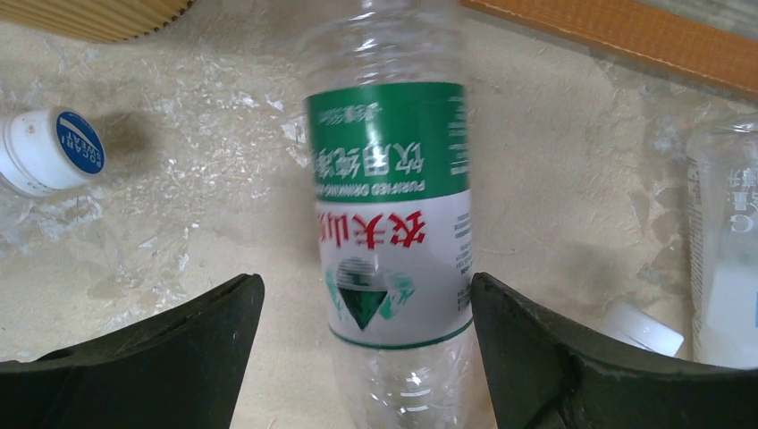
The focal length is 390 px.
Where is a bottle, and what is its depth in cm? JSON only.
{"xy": [385, 103], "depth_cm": 12.0}
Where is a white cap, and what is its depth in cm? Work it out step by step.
Location: (51, 147)
Endpoints: (43, 110), (57, 191)
Size in pixels = √((57 - 43)² + (191 - 110)²) = 82 px
Real size ≈ 2.9 cm
Depth = focal length · real size / size in pixels = 390 · 2.9 / 82 = 13.8 cm
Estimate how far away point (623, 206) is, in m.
0.201
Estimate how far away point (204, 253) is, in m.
0.189
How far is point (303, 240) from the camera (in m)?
0.192
